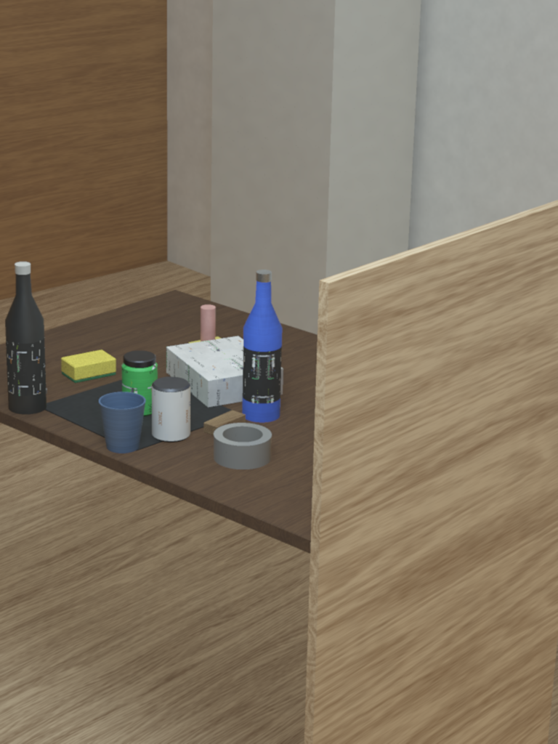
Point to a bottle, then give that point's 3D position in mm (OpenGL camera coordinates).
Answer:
(25, 348), at (-496, 46, -3259)

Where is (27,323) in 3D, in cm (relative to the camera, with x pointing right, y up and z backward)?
(-48.9, 9.4, -324.4)

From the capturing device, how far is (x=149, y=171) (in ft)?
23.06

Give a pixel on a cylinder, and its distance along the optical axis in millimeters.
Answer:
(208, 322), 3587 millimeters

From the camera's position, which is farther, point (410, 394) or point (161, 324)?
point (161, 324)

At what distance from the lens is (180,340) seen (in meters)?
3.73

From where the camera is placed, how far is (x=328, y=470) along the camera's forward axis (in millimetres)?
2767

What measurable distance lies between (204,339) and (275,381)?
0.36 m

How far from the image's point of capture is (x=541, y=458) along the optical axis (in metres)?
3.31

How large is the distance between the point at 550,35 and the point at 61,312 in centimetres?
225.7

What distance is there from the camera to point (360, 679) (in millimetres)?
3012

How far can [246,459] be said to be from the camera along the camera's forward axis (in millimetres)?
3086

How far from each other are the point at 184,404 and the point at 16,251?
3652mm

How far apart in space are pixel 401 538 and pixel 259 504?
265mm

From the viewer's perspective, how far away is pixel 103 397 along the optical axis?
3.15m

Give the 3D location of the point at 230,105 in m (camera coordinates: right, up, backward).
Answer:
(-0.170, 0.937, -5.859)

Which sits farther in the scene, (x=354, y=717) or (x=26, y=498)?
(x=26, y=498)

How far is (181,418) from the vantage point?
10.436 feet
